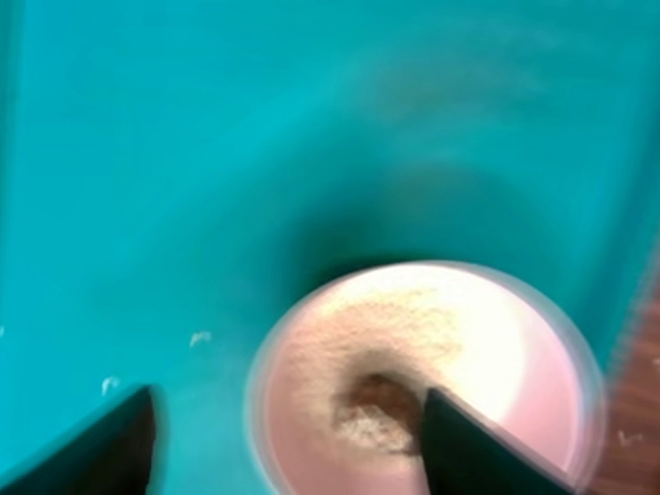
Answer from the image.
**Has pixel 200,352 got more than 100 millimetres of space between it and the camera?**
Yes.

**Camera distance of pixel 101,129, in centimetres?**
Roughly 20.2 centimetres from the viewpoint.

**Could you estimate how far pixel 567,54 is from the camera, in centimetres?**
19.0 centimetres from the camera.

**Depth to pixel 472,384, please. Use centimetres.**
Looks like 21.3 centimetres.

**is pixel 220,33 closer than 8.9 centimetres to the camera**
No.

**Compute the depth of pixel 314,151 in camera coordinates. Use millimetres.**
Pixel 314,151 sits about 201 millimetres away.

